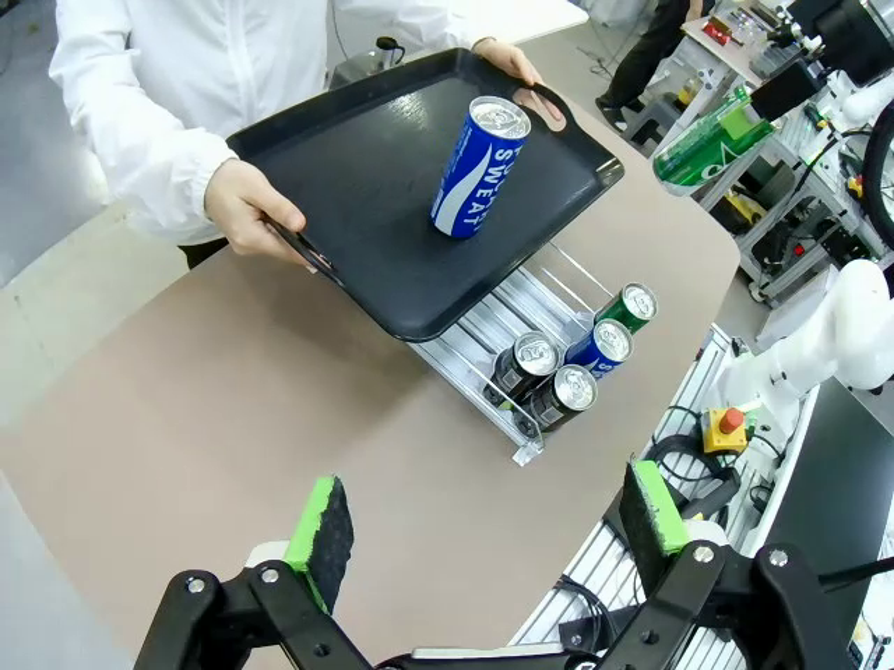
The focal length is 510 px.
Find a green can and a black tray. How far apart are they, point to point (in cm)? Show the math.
Green can: pixel (634, 306), depth: about 56.7 cm
Black tray: pixel (358, 154), depth: about 53.4 cm
Offset in the image plane: about 36.1 cm
Depth offset = 56.7 - 53.4 = 3.3 cm
Distance = sqrt(offset in the image plane^2 + depth offset^2) = sqrt(36.1^2 + 3.3^2) = 36.3 cm
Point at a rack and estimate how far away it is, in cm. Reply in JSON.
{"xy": [551, 296], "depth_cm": 71.5}
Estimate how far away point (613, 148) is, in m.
0.943
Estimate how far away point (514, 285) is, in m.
0.707
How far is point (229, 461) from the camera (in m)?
0.514
